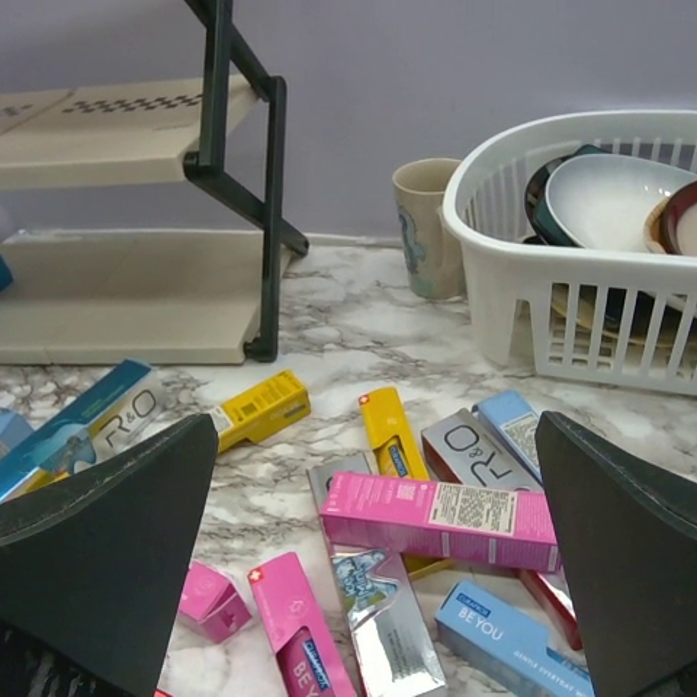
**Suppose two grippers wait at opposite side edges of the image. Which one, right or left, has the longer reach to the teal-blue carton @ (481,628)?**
left

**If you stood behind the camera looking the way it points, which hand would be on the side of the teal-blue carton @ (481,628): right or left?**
right

